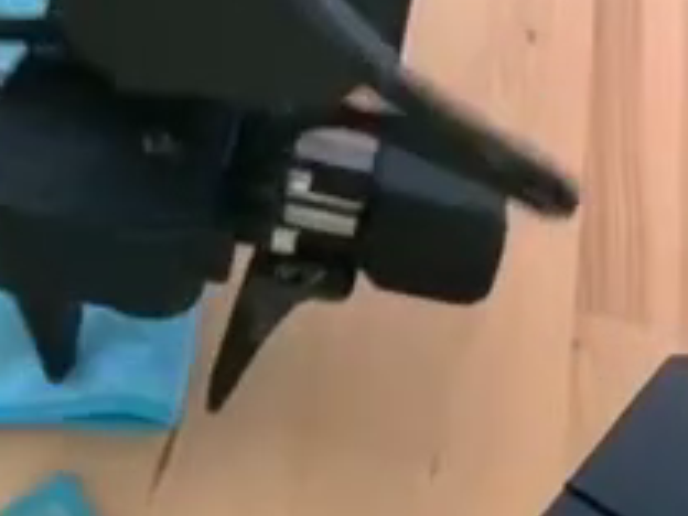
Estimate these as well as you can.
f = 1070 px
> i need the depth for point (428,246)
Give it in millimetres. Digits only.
288
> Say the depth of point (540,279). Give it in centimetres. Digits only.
42.4
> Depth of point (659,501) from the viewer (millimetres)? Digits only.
70
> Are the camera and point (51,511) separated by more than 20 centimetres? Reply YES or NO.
YES
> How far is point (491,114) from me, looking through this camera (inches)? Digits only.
17.7
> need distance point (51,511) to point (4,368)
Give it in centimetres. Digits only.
4.8
